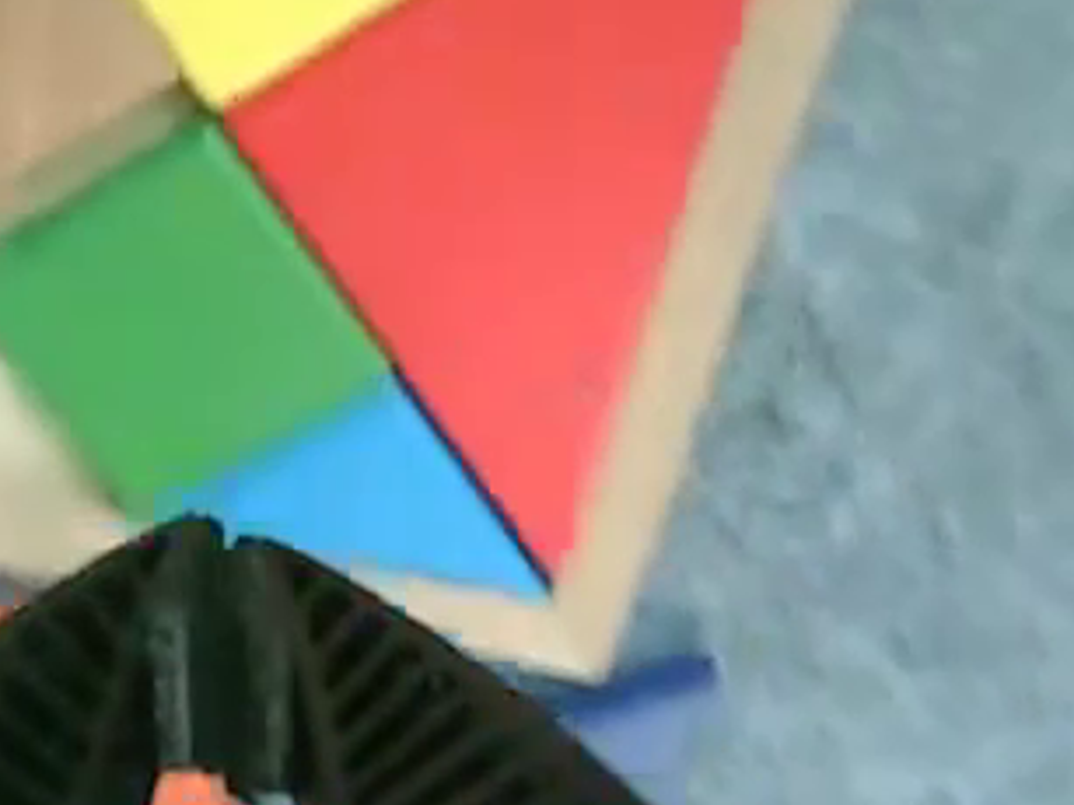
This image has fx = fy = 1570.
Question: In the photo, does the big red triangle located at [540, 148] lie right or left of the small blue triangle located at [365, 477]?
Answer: Right

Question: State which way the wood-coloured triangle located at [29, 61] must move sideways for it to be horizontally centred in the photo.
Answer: Right

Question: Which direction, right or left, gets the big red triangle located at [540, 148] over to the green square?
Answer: Left

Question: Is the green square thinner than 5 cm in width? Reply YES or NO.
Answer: YES

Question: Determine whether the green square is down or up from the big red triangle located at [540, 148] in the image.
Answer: Down

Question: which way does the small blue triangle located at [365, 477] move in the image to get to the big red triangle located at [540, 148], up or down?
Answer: Up

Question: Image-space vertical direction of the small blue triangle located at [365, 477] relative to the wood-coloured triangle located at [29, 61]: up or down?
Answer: Down

